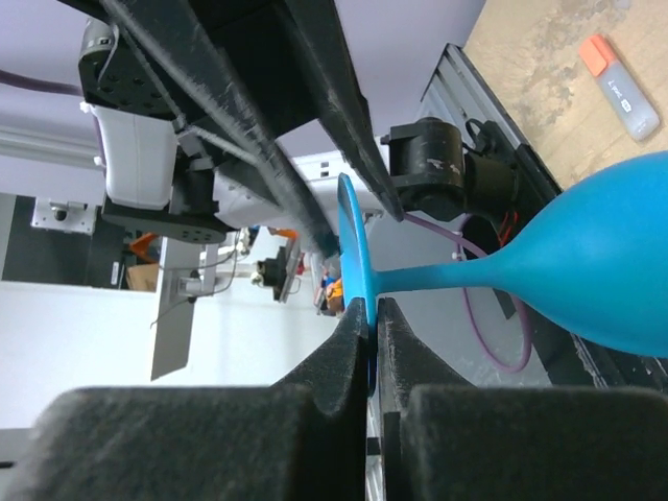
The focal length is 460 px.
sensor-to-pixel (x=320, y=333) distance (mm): 2986
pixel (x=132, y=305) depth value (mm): 2773
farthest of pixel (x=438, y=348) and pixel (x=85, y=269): pixel (x=85, y=269)
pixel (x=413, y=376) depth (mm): 82
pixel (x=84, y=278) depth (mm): 1098
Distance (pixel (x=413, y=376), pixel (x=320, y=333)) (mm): 2952
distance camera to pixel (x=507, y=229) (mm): 471
